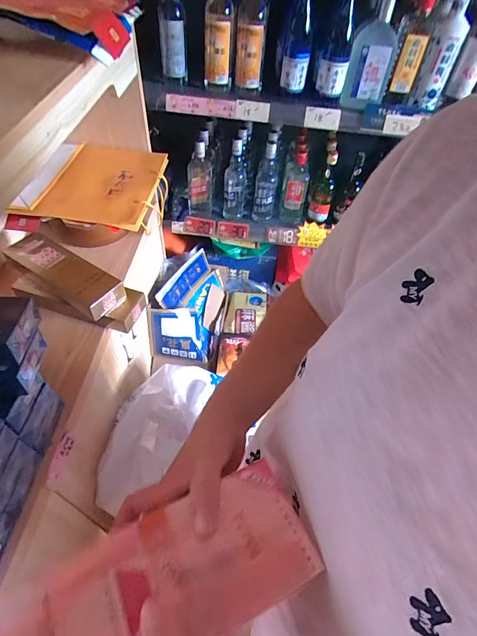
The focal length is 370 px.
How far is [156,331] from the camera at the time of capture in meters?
1.13

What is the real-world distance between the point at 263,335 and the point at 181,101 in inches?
30.81

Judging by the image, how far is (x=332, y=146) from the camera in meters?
1.18

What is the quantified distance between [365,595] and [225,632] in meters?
0.09

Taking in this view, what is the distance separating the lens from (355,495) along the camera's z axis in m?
0.23

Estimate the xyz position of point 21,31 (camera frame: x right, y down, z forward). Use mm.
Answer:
(-335, -443, 562)

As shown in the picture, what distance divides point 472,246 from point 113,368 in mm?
805

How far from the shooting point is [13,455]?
1.771 ft

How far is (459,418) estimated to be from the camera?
0.20 metres

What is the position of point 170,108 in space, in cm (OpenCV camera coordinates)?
(-17.8, -54.9, 94.8)

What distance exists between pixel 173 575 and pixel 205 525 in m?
0.04

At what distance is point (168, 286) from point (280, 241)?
0.41 metres

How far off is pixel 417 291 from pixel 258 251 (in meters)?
1.17

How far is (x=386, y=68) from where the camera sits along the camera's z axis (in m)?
0.89

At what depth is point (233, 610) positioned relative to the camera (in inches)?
9.66

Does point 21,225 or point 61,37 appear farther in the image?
point 21,225

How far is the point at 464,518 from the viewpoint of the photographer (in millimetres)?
187

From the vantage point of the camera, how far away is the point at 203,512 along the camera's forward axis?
0.885ft

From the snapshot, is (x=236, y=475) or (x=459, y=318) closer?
(x=459, y=318)

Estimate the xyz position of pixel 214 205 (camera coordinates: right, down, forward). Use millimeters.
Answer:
(-83, -393, 1273)

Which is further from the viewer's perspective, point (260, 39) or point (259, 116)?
point (259, 116)

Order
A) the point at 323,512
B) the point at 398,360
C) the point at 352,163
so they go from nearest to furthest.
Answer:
the point at 398,360
the point at 323,512
the point at 352,163

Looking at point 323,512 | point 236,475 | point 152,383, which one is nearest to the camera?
point 323,512
